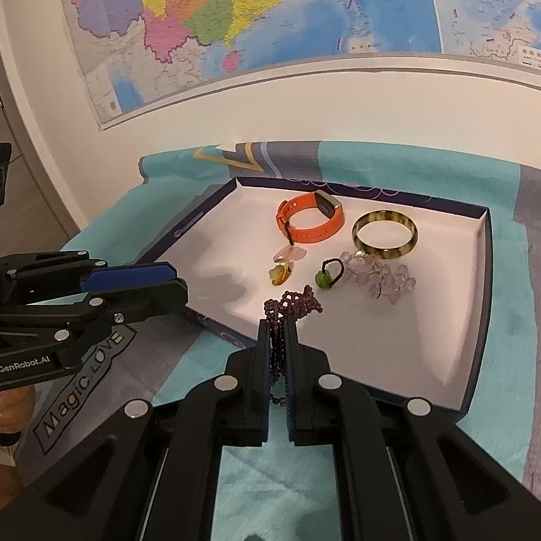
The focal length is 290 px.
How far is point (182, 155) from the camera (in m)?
0.499
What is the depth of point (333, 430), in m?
0.066
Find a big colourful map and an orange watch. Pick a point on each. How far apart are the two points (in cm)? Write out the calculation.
Big colourful map: at (156, 38), depth ≈ 35.6 cm
Orange watch: at (320, 200), depth ≈ 29.3 cm
Gap across the image ≈ 40.6 cm
Depth gap = 35.6 - 29.3 = 6.3 cm
Total distance = sqrt(gap across the image^2 + depth gap^2) = sqrt(40.6^2 + 6.3^2) = 41.1 cm
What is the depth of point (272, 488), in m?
0.124
